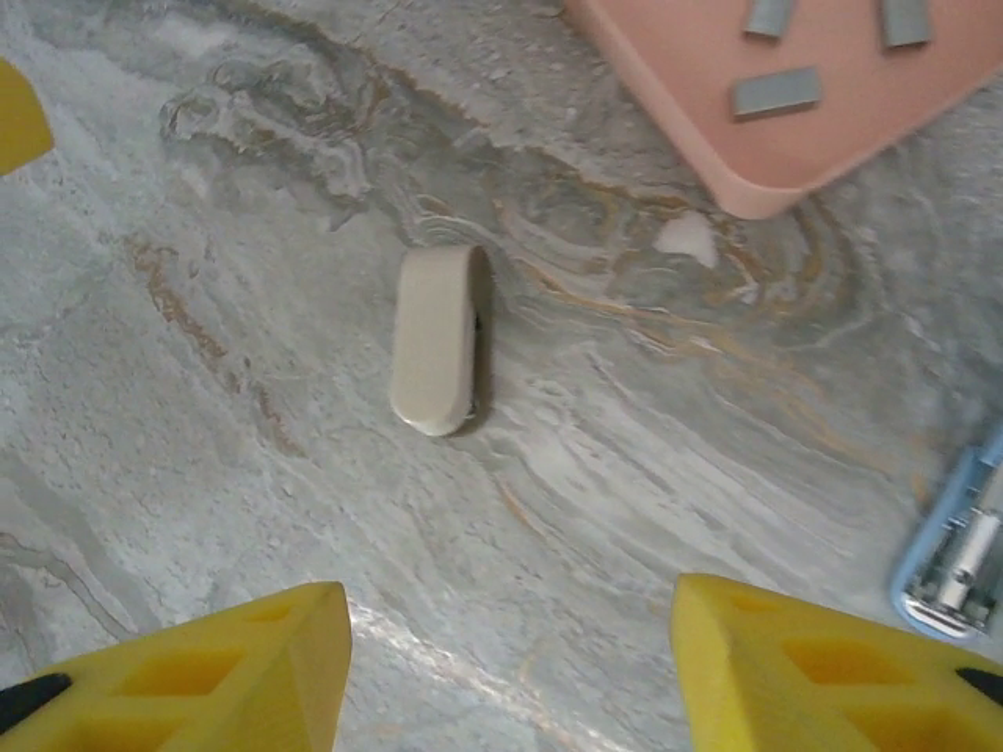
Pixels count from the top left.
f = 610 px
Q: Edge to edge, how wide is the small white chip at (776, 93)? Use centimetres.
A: 1.4 cm
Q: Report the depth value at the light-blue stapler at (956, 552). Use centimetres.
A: 17.9 cm
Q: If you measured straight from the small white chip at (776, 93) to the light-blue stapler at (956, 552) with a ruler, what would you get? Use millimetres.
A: 155 mm
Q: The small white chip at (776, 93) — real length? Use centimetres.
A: 2.8 cm
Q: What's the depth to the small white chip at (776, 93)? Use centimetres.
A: 20.4 cm
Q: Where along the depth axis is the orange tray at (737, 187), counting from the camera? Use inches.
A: 6.9 in
